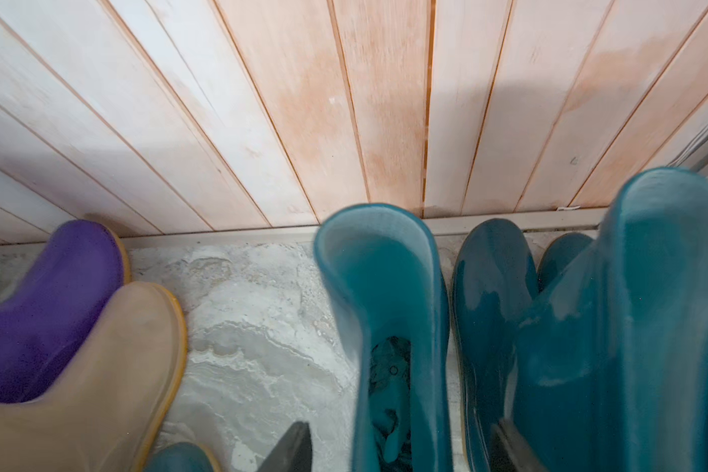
Question: If the aim is to nudge the dark teal boot at (x=494, y=273) so it ends up nearer the purple boot at (x=8, y=345), should the gripper contact the dark teal boot at (x=494, y=273) on its left or right side from the camera's perspective?
Answer: Right

Question: To make more packing room between the gripper and the dark teal boot at (x=494, y=273), which direction should the dark teal boot at (x=494, y=273) be pushed, as seen from the camera, left or right?
Answer: Right

Question: Would the test x > width / 2 evaluate to true for the purple boot at (x=8, y=345)?
Answer: No

Question: Measuring distance in pixels from the image's bottom edge, which of the dark teal boot at (x=494, y=273) or the beige boot at (x=42, y=462) is closer?
Answer: The beige boot

